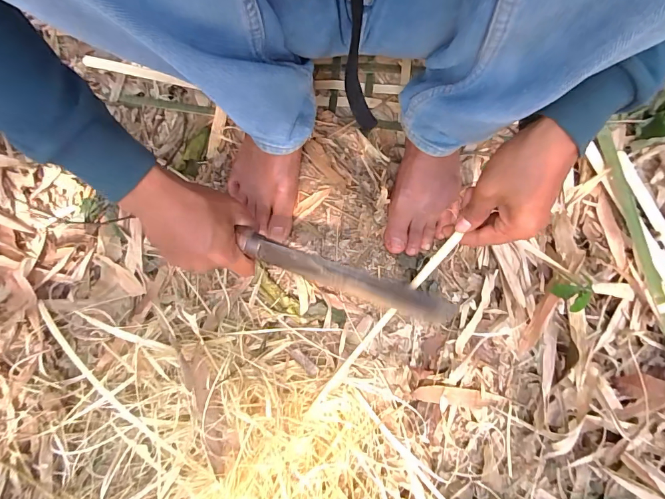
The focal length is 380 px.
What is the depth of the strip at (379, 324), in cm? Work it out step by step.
Endpoints: (459, 232), (310, 411)
Actual span ≈ 26.1 cm
Apparent span = √((459 - 310)² + (411 - 232)²) = 233 px
Depth = focal length · actual span / apparent span = 380 · 26.1 / 233 = 42.6 cm
